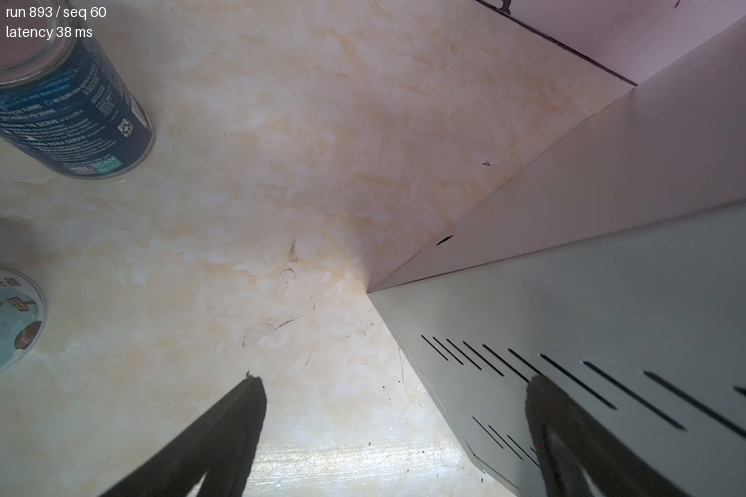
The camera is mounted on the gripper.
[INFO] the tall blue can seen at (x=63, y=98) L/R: left
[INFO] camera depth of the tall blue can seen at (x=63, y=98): 17.0 cm
